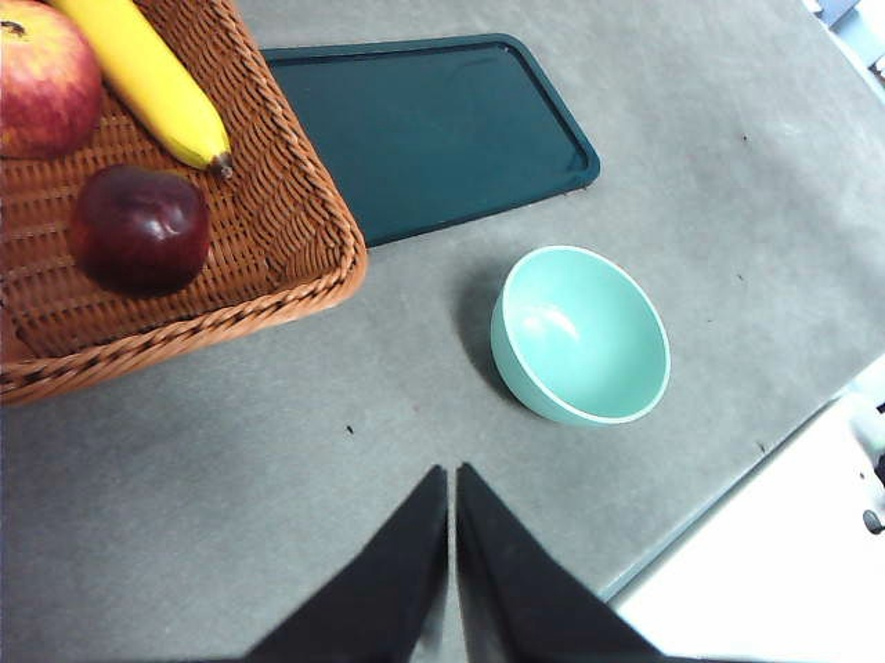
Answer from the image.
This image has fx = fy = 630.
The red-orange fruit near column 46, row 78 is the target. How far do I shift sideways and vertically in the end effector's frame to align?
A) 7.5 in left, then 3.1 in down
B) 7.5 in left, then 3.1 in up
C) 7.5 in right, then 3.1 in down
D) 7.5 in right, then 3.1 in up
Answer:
B)
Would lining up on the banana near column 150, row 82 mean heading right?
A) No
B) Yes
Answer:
A)
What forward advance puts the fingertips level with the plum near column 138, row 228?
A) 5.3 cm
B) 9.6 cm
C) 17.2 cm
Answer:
C)
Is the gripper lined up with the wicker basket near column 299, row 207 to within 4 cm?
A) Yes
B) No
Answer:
B)
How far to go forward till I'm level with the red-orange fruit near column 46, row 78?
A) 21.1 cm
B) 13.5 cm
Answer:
A)
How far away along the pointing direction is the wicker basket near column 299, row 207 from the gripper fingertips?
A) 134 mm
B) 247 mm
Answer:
B)
